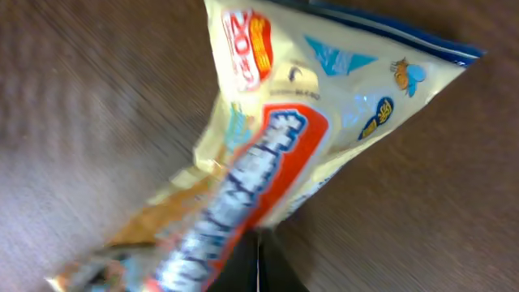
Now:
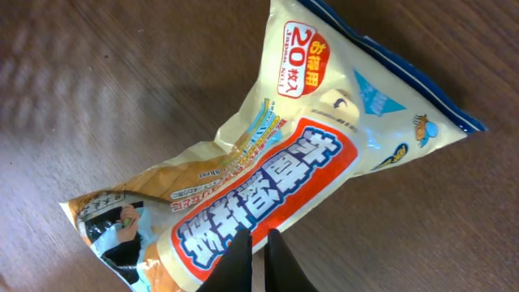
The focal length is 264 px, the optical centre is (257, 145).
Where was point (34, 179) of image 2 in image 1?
[12, 189]
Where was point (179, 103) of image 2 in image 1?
[144, 99]
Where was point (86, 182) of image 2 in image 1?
[61, 188]
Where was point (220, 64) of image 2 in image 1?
[182, 53]
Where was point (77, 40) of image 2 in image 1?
[40, 41]
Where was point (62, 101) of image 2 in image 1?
[31, 107]
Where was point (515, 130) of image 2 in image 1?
[508, 99]
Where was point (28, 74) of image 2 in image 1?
out of view
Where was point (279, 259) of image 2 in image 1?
on the gripper
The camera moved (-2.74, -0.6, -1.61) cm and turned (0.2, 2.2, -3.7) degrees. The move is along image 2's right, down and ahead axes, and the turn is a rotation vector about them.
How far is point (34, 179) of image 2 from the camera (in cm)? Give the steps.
In image 1: (12, 189)
Lens distortion: small
Corrected for the turn = (12, 189) rotated by (-0.2, -2.2, 3.7) degrees = (-10, 175)
Shift in x = -10 - 34 = -44 px
Pixels from centre = -10 - 257 = -267 px
Depth = (focal length * move right - pixels from centre * move ahead) / shift = (264 * (-2.74) - (-267) * (-1.61)) / (-44) = (-723.36 - 429.87) / (-44) = -1153.23 / (-44) = 26.2 cm
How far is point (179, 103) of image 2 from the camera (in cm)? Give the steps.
In image 1: (144, 99)
Lens distortion: small
Corrected for the turn = (144, 99) rotated by (-0.2, -2.2, 3.7) degrees = (135, 92)
Shift in x = 135 - 179 = -44 px
Pixels from centre = 135 - 257 = -122 px
Depth = (focal length * move right - pixels from centre * move ahead) / shift = (264 * (-2.74) - (-122) * (-1.61)) / (-44) = (-723.36 - 196.42) / (-44) = -919.78 / (-44) = 20.9 cm
